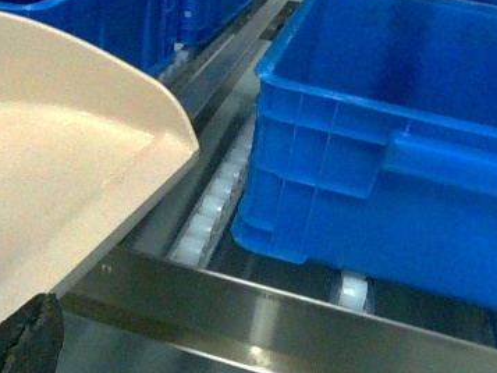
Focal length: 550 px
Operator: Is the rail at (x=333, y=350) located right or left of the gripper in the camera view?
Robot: right
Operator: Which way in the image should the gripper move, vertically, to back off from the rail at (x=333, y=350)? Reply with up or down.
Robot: up
